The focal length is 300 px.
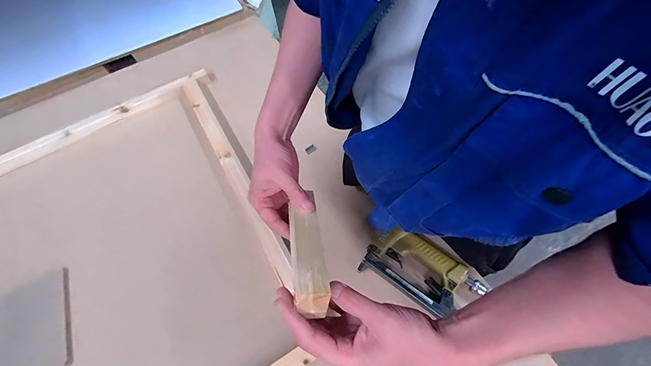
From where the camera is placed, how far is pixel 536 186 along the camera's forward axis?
195 millimetres

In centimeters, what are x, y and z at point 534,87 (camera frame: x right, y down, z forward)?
(12.3, -5.6, 17.8)

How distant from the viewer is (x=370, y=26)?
235 mm

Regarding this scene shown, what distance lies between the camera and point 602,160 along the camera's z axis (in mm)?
165

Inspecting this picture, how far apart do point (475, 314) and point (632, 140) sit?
0.679 feet

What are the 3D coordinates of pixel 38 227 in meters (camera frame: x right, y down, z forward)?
(-0.713, 0.112, 0.749)

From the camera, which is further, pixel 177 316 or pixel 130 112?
pixel 130 112

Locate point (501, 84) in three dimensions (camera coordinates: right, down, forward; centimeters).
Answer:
(10.5, -5.8, 18.0)

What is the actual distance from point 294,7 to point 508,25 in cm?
29.9

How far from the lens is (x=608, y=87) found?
16.2 cm

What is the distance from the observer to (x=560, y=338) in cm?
25.9

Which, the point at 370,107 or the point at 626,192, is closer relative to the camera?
the point at 626,192

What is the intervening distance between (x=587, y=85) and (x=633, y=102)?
0.072 feet

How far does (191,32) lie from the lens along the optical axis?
1.500 meters

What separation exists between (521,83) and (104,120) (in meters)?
0.912

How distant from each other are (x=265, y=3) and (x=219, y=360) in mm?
1845

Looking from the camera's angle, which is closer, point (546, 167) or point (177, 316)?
point (546, 167)

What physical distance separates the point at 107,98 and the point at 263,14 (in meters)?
1.231

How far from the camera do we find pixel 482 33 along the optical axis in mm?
182

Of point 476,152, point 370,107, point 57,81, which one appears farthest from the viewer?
point 57,81

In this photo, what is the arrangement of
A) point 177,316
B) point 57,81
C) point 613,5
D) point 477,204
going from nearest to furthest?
point 613,5, point 477,204, point 177,316, point 57,81

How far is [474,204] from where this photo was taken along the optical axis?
24.9 centimetres

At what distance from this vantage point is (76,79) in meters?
1.381
